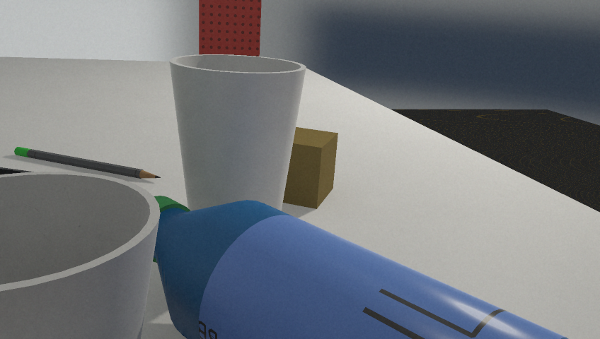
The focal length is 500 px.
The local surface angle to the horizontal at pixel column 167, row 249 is 65 deg.
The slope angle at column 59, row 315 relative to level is 81 deg.
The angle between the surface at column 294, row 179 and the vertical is 0 deg.
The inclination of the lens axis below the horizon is 19 deg.
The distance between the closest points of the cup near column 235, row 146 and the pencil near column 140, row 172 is 81 mm.
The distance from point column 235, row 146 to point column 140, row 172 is 160 mm.
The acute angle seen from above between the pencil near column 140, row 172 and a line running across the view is 18 deg.
